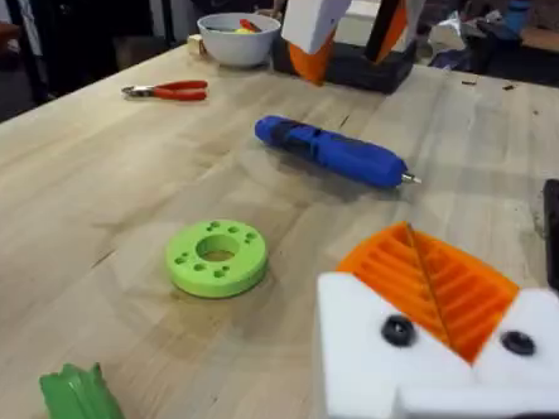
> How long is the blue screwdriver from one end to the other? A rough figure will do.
about 8in
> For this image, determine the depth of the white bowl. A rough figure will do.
about 31in
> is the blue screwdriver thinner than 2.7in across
yes
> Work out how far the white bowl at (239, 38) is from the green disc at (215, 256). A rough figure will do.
about 20in
